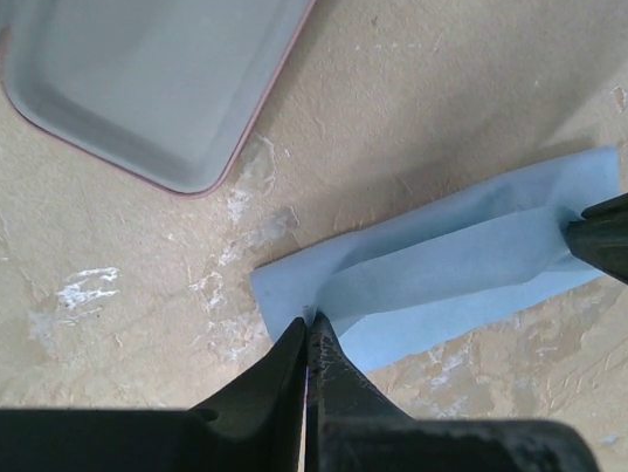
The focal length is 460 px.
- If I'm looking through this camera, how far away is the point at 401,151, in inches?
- 6.4 in
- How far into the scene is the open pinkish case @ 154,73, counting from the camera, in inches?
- 5.8 in
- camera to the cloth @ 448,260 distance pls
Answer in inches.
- 5.6 in
